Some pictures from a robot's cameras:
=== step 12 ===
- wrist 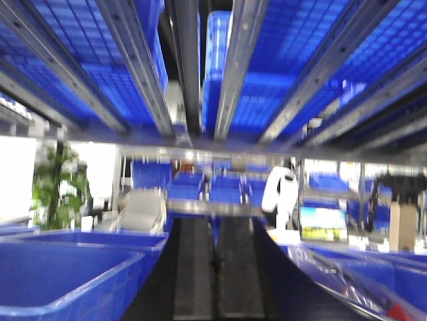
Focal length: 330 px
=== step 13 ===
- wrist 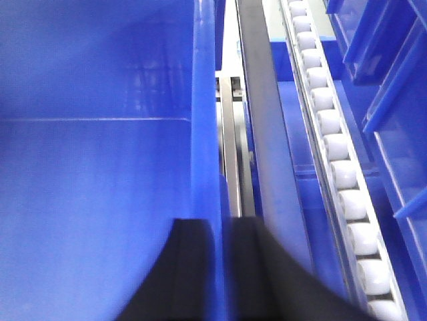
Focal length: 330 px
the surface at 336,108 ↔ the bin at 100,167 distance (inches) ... 11.5
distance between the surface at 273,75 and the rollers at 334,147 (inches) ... 4.4
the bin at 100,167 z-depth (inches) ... 13.5
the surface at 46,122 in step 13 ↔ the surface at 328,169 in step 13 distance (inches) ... 12.6
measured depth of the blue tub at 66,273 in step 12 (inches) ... 25.3
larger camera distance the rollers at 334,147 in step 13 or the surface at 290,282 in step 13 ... rollers at 334,147 in step 13
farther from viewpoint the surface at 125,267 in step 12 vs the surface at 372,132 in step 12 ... surface at 372,132 in step 12
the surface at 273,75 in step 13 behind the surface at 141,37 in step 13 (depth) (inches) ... 4.3
